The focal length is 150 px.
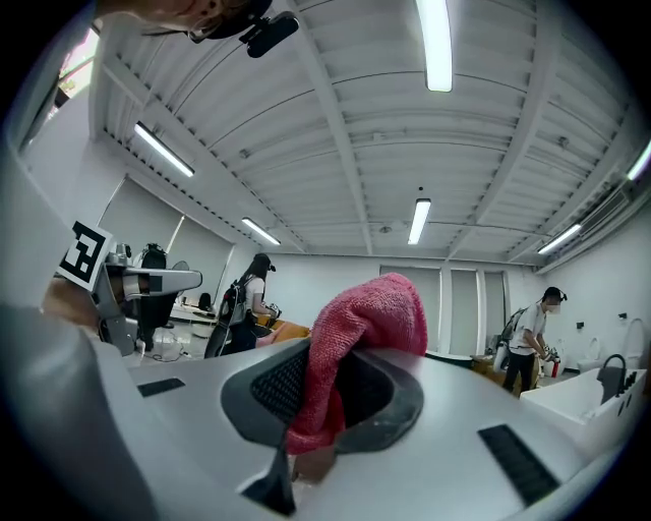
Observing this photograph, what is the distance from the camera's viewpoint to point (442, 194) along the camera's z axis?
175.1 cm

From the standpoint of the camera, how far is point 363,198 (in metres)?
2.24

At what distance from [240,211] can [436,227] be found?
4114 millimetres

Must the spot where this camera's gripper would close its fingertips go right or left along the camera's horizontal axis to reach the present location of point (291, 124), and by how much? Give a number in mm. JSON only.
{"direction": "left", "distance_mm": 370}

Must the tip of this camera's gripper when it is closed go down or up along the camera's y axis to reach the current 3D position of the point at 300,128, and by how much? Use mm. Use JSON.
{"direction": "up", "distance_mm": 1482}

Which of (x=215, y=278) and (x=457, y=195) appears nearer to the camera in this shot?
(x=457, y=195)

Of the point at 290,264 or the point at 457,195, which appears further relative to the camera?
the point at 290,264

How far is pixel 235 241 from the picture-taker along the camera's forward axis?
4265mm

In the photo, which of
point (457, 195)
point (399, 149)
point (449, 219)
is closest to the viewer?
point (399, 149)

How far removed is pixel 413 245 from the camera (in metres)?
3.27

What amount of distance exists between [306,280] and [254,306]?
2.98 m

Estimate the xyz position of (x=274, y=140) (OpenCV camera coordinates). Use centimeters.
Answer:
(-62.8, -144.0, 149.5)

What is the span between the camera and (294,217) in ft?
10.20

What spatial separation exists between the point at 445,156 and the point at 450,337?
3390mm

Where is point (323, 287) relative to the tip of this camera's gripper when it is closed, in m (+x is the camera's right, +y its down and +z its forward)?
(-0.074, 0.623, 3.932)

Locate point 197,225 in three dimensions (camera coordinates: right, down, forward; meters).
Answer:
(-3.394, -0.965, 3.286)

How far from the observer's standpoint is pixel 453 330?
2673mm

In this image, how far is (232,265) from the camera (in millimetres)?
4277

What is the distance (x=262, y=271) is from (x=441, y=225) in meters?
2.96

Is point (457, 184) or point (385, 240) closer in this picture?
point (457, 184)

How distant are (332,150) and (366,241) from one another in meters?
1.98

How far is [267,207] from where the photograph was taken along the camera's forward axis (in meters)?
2.84

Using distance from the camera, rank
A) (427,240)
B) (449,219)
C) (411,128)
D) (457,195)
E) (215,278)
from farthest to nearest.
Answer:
(215,278)
(427,240)
(449,219)
(457,195)
(411,128)

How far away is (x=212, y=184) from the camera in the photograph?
2.36 m

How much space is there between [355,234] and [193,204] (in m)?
4.00

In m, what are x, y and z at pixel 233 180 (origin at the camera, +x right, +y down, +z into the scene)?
(-1.555, -1.356, 2.151)

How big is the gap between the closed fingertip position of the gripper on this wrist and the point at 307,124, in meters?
1.90
